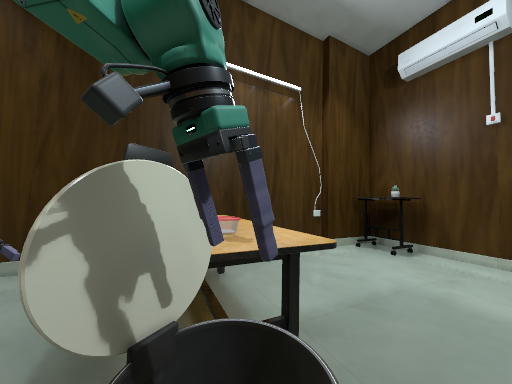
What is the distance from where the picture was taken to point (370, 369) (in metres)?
0.663

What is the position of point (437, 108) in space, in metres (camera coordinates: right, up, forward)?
(2.007, 0.923, 2.229)

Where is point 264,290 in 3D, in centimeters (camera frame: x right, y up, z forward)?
(5.2, -60.4, 123.7)

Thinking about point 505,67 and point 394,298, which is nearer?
point 394,298

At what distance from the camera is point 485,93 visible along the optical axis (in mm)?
1904

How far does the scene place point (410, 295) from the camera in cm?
121.6

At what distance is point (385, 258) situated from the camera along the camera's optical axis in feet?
6.700

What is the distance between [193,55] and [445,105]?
3.005 meters

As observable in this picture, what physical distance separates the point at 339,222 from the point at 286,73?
1.978 metres

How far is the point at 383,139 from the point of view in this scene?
2750 millimetres

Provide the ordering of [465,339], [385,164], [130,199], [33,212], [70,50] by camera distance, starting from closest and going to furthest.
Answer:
[130,199], [465,339], [33,212], [70,50], [385,164]

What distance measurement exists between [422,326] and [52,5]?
139.0cm

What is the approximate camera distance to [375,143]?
2849 millimetres

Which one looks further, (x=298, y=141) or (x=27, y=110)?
(x=298, y=141)

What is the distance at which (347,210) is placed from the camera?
2.686m

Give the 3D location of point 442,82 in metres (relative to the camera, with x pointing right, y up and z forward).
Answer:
(2.034, 1.194, 2.199)

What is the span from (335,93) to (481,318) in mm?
2545

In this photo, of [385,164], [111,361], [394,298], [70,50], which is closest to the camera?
[111,361]

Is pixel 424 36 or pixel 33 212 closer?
pixel 33 212

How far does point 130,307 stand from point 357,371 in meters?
0.768

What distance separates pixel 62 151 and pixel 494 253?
12.155 feet

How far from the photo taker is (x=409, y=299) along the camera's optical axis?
1164mm

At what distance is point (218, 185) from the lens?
6.671 ft
